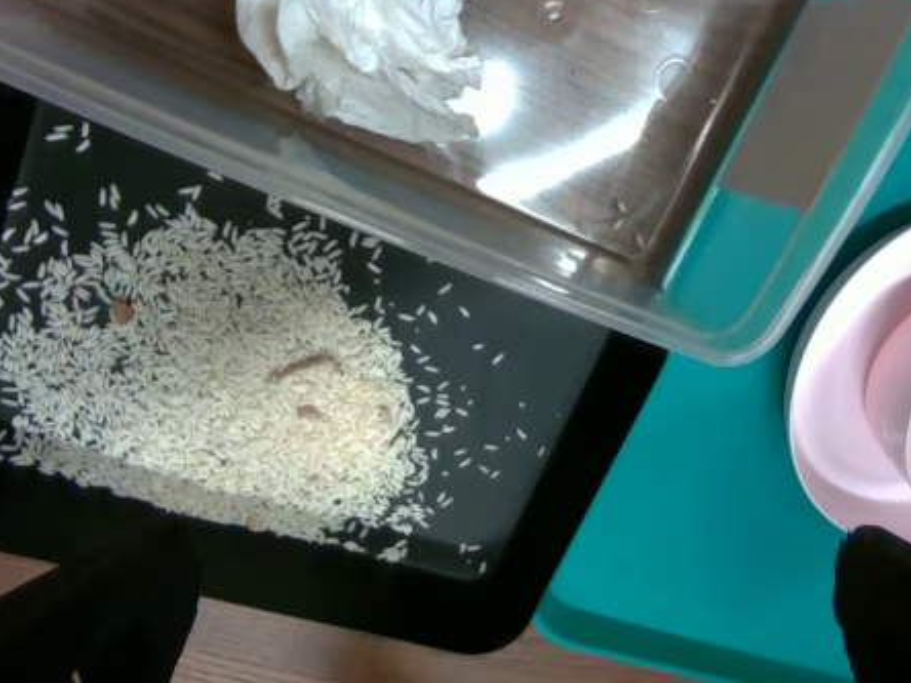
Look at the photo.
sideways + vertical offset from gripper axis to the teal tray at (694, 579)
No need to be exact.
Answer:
10 cm right, 22 cm down
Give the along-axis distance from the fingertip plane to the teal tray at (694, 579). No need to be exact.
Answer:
20 cm
